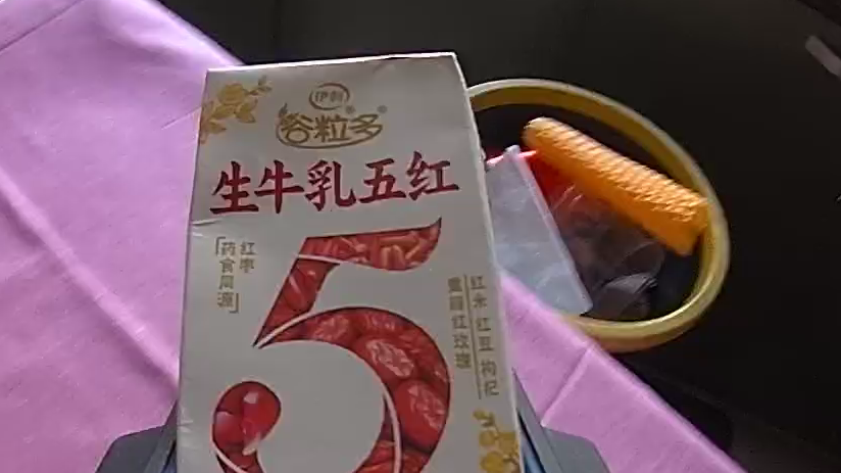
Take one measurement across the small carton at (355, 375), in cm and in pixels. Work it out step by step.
True span ≈ 5.0 cm
Edge pixels: (179, 386), (508, 367)
Span in pixels = sqrt((508 - 179)^2 + (386 - 367)^2) = 330 px
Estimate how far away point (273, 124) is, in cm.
11.5
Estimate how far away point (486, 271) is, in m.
0.099
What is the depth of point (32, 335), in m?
0.255
